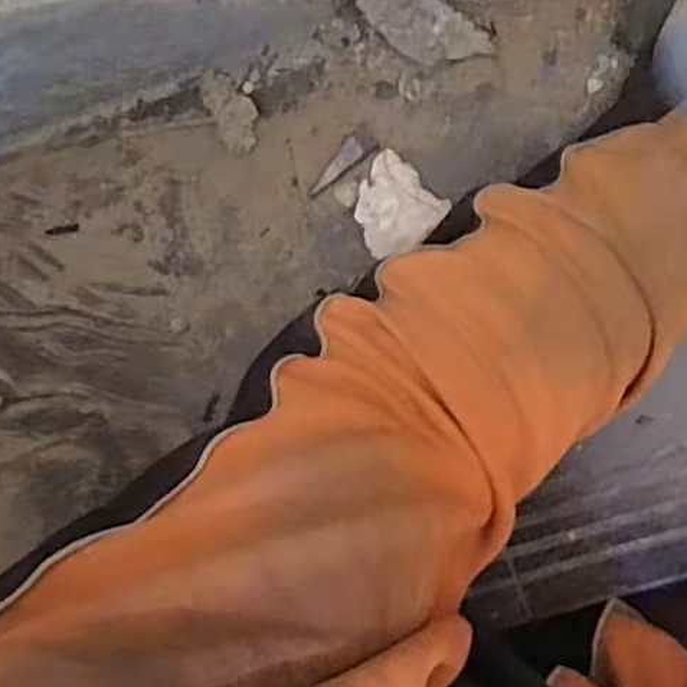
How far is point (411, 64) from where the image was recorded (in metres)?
0.359

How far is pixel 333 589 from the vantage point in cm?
24.0

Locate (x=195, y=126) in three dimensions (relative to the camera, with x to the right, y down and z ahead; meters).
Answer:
(-0.070, -0.106, 0.386)

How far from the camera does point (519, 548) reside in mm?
398

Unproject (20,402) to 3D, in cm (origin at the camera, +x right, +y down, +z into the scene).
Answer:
(-15.8, 2.5, 43.3)

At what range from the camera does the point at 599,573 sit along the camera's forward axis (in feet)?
1.295

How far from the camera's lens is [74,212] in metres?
0.407

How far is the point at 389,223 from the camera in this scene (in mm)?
371

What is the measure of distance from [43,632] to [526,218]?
0.670 feet

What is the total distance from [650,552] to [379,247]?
0.185m

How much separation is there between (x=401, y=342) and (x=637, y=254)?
0.093 meters

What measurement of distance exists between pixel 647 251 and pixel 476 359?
7.4 centimetres

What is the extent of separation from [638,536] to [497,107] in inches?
8.08

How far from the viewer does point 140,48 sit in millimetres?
315

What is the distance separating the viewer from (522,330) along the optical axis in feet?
0.998

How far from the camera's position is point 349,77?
37.1cm

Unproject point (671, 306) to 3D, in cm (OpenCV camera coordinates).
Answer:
(12.4, -1.6, 30.4)
